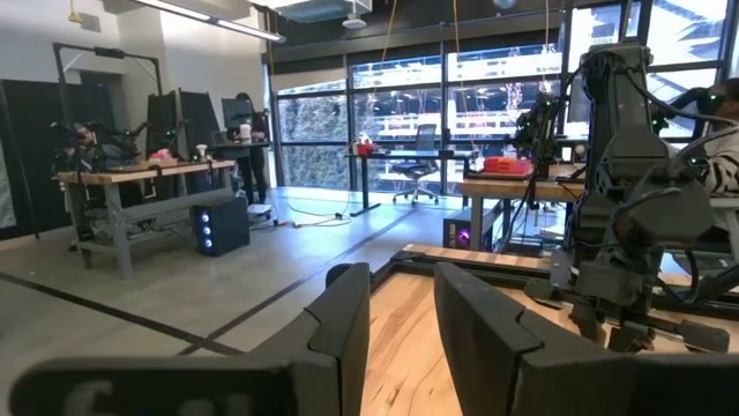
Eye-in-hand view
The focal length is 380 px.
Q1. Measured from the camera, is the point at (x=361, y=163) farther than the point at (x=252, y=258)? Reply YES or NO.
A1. YES

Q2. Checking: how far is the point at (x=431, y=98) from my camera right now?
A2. 469 centimetres

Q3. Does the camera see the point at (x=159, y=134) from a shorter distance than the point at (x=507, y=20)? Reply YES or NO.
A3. YES

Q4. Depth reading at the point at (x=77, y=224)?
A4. 328 centimetres

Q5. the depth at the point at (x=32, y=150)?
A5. 390 centimetres

